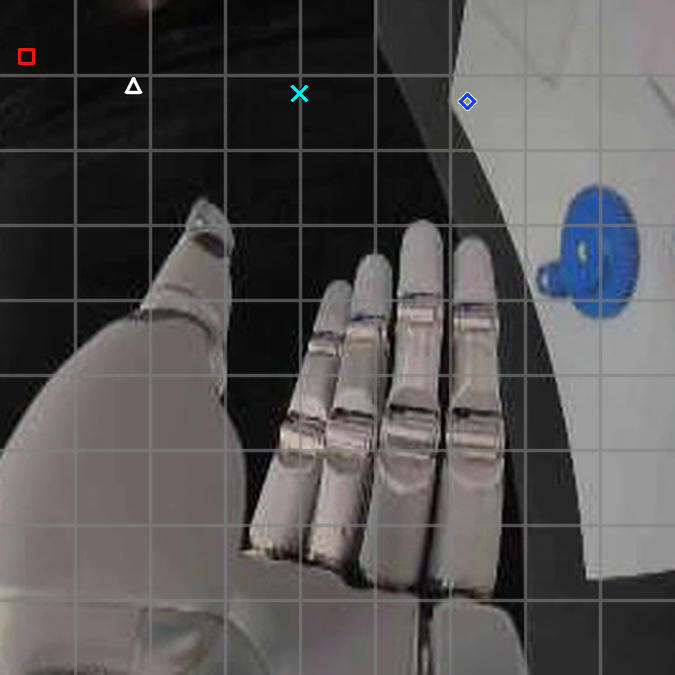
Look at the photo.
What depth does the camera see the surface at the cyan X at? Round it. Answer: roughly 39 inches
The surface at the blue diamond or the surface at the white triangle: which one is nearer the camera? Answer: the surface at the blue diamond
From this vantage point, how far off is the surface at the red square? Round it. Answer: roughly 32 inches
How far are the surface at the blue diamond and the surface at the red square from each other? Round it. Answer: roughly 61 inches
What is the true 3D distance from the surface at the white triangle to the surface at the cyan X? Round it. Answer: roughly 27 inches
